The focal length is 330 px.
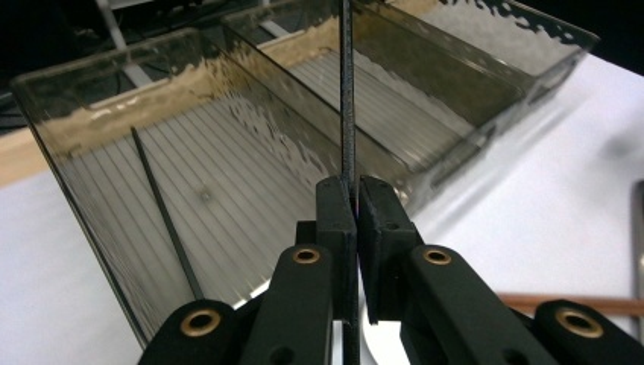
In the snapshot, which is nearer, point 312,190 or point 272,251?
point 272,251

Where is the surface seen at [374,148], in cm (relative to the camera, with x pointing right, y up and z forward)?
(3.7, 2.5, 23.5)

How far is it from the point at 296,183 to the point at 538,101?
28.9 centimetres

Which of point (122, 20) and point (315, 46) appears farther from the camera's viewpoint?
point (122, 20)

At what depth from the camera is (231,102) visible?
33.4cm

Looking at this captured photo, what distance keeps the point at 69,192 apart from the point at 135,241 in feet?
0.25

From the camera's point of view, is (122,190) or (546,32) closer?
(122,190)

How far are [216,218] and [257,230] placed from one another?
3.6cm

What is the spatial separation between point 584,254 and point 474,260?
0.10 metres

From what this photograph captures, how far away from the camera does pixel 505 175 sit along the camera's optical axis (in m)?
0.33

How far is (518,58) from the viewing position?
17.10 inches

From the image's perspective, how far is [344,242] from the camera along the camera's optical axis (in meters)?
0.08

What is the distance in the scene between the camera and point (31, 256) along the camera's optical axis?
0.24 meters

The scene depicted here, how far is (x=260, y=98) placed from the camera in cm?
28.1

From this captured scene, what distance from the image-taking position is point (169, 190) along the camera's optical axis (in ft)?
0.94

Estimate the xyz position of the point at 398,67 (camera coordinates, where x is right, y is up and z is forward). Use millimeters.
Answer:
(91, 136, 390)

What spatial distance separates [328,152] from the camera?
0.788 feet
